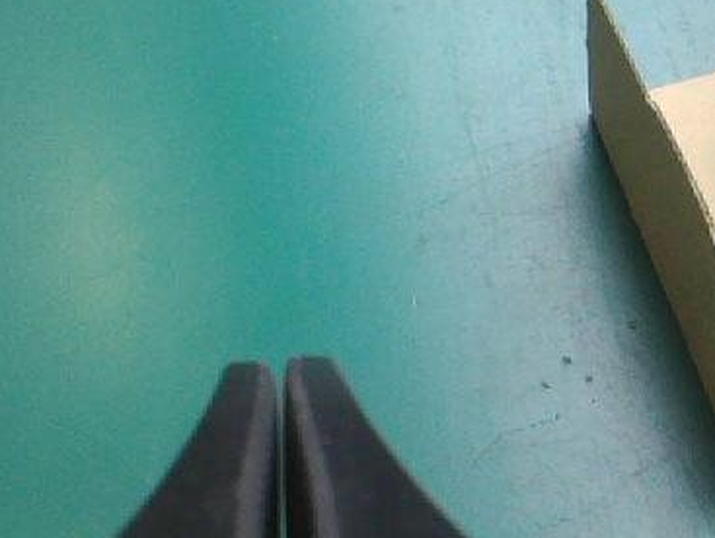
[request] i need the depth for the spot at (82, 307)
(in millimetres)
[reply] It's about 457 mm away.
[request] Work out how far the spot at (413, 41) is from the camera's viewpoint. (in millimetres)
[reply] 483 mm.
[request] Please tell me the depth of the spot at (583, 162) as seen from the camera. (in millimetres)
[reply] 441 mm, roughly.
